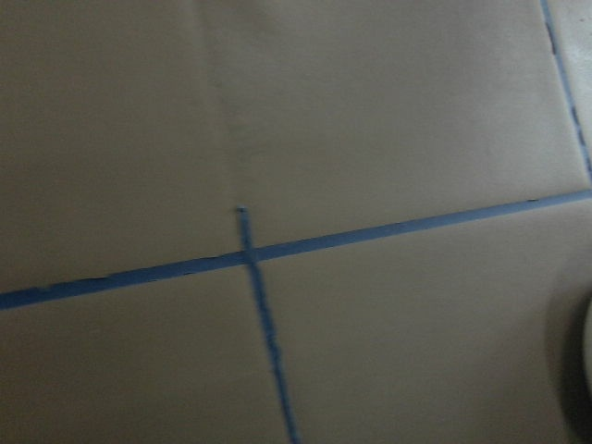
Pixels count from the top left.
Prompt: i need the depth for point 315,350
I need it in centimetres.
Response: 33.0

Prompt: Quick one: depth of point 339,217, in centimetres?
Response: 35.2

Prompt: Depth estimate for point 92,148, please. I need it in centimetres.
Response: 28.2

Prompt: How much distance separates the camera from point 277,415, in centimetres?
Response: 31.1

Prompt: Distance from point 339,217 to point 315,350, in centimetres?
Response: 10.6

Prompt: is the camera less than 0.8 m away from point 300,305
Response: Yes

